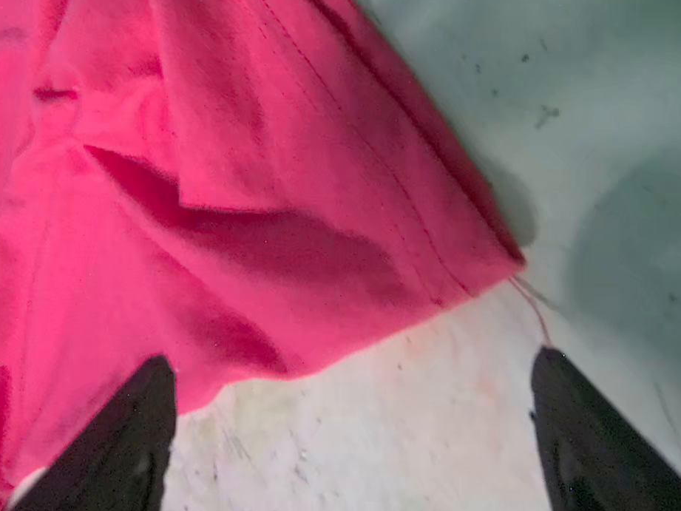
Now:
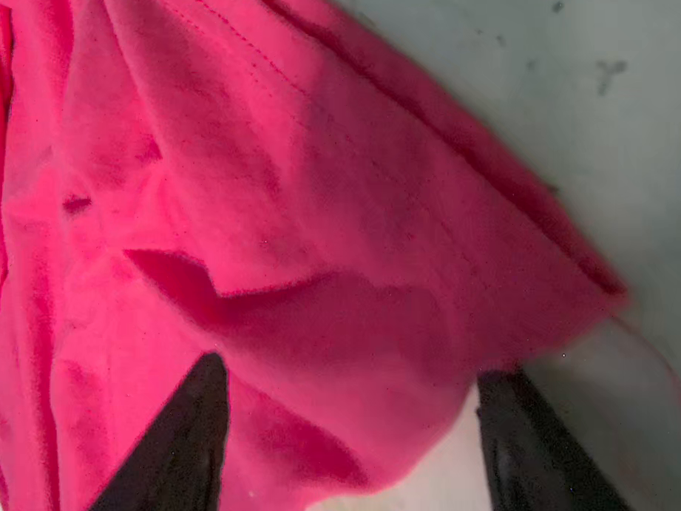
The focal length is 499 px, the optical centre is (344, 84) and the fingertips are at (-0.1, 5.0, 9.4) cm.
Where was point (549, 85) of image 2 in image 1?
[503, 111]
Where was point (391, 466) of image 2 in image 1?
[312, 362]
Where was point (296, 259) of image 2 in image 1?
[264, 191]
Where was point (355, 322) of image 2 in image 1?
[307, 251]
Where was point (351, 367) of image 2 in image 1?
[295, 284]
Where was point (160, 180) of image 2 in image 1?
[145, 94]
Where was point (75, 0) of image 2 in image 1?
out of view
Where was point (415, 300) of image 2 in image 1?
[366, 244]
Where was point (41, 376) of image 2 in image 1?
out of view
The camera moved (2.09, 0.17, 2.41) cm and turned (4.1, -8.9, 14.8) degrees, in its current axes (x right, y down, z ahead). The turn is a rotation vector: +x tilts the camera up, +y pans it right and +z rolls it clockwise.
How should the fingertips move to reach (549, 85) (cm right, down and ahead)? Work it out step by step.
Same point in image 1: (503, 111)
Lens distortion: small
Without the rotation = (503, 111) rotated by (-4.1, 8.9, -14.8) degrees = (600, 95)
Parallax in x = 600 − 549 = 51 px
Pixels from centre = 600 − 344 = 256 px
Depth = (focal length × move right − pixels from centre × move ahead) / parallax = (499 × 2.09 − 256 × 2.41) / 51 = (1042.91 − 616.96) / 51 = 425.95 / 51 = 8.4 cm
Right of the camera = (x − centre x) × depth / focal length = (549 − 344) × 8.4 / 499 = 3.5 cm
Down from the camera = (y − centre y) × depth / focal length = (85 − 84) × 8.4 / 499 = 0.0 cm
Offset = (right, down, depth) − fingertips = (3.5, 0.0, 8.4) − (-0.1, 5.0, 9.4) = (3.6, -5.0, -1.0) cm
Between the fingers? no
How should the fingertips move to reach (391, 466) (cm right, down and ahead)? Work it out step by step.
Same point in image 1: (312, 362)
Lens distortion: small, but non-square pixels can throw off triangulation
Depth ≈ 10.6 cm
Right of the camera ≈ 1.0 cm
Down from the camera ≈ 7.6 cm
Offset = (right, down, depth) − fingertips = (1.0, 7.6, 10.6) − (-0.1, 5.0, 9.4) = (1.1, 2.6, 1.2) cm
Between the fingers? no
